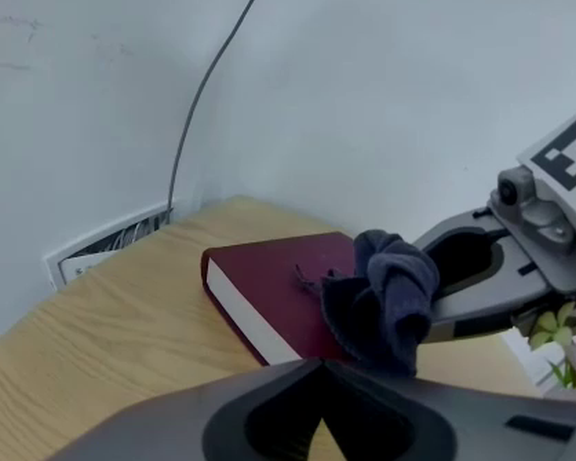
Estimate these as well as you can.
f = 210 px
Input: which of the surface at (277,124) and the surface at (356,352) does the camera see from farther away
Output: The surface at (277,124)
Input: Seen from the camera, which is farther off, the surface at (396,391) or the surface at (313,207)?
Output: The surface at (313,207)
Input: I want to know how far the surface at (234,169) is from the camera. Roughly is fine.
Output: 22 inches
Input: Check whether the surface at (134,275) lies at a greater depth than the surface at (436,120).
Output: Nope
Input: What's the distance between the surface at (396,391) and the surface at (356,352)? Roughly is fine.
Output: 1 inch
